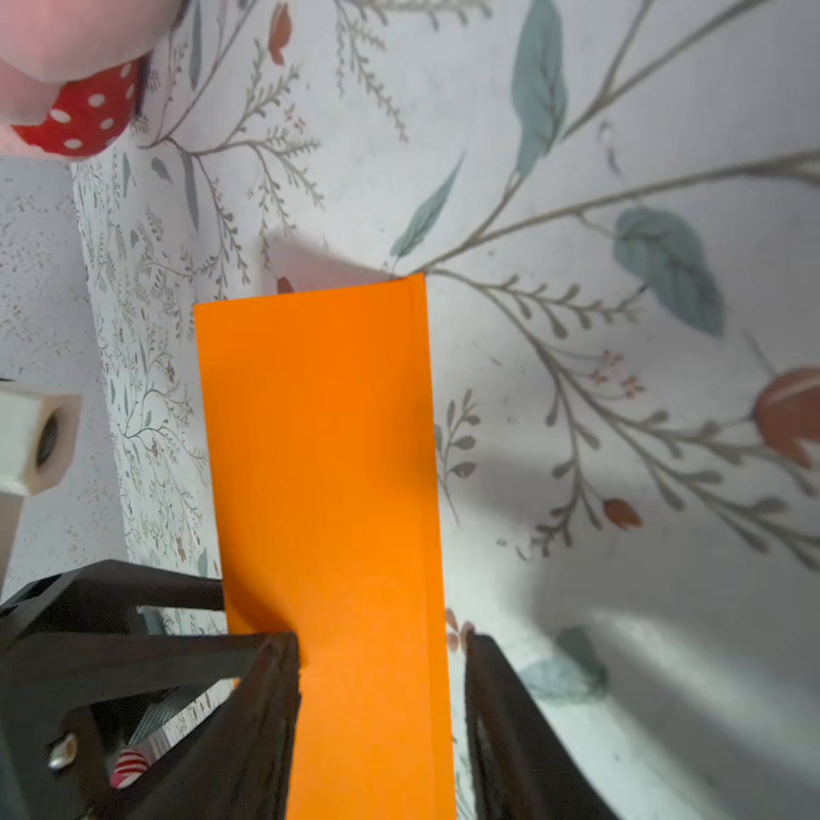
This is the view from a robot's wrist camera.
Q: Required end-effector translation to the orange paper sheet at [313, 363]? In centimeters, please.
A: It's 2 cm to the left, 4 cm up and 5 cm forward.
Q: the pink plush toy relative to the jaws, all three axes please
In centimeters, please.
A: That's 14 cm to the left, 11 cm up and 17 cm forward.
